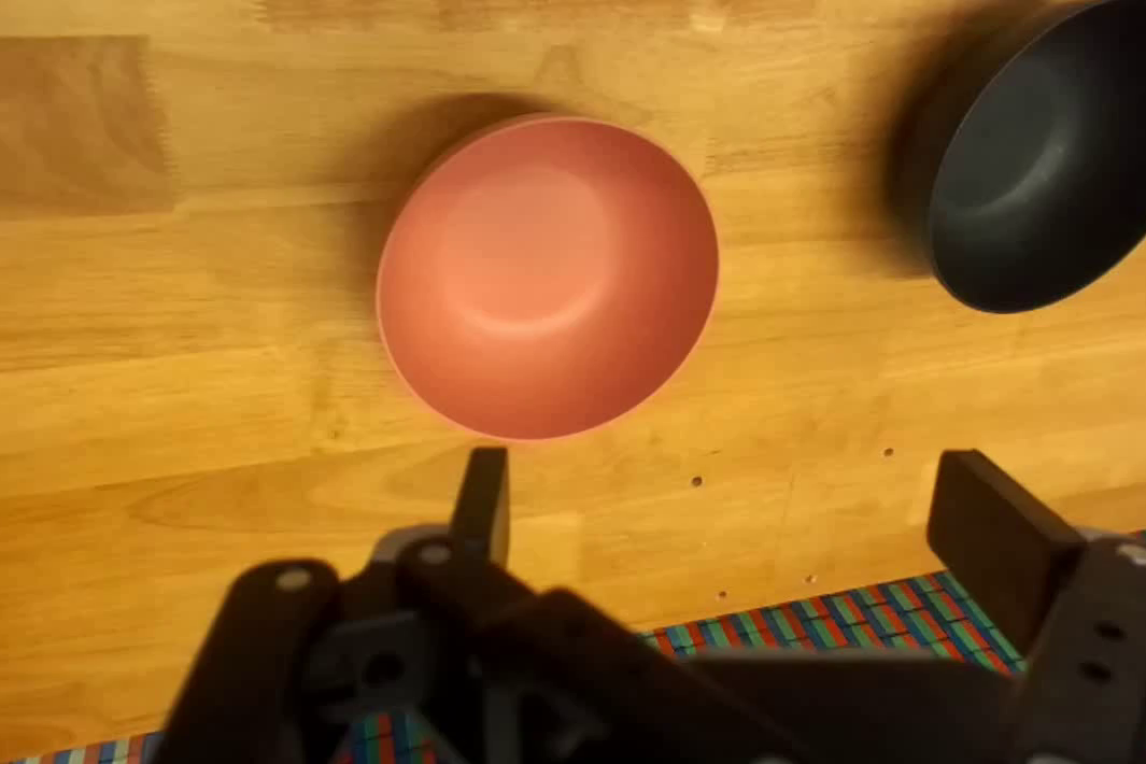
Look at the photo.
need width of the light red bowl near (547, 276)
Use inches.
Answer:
6.5 inches
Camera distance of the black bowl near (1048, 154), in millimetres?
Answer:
485 millimetres
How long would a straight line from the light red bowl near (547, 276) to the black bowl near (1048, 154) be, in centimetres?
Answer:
32.0 centimetres
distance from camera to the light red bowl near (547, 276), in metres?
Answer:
0.439 metres
